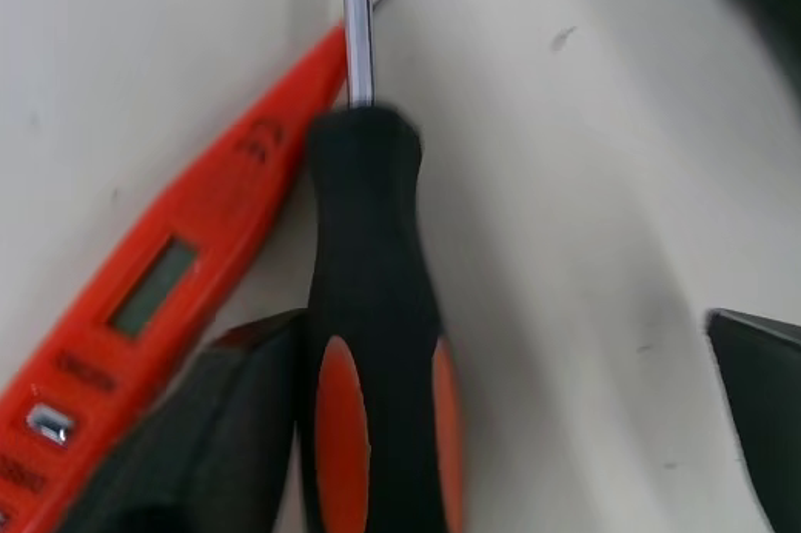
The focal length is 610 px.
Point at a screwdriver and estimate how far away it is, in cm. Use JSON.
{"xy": [373, 388], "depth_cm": 8.8}
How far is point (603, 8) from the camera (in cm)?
12.4
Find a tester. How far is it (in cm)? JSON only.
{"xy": [139, 298], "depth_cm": 9.3}
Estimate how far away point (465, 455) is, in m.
0.102
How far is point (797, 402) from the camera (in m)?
0.077
